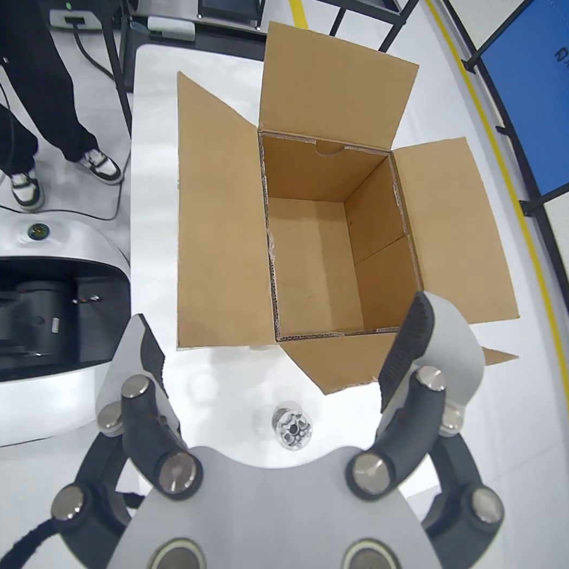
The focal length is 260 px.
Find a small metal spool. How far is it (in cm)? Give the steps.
Position in the image: (292, 427)
Edges: (273, 428), (312, 428)
Apparent size = 312 - 273 = 39 px
True size ≈ 6.0 cm
Distance = focal length · true size / apparent size = 260 · 6.0 / 39 = 40.0 cm
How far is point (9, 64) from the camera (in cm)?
60.2
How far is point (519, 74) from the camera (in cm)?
174.1
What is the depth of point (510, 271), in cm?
166.1
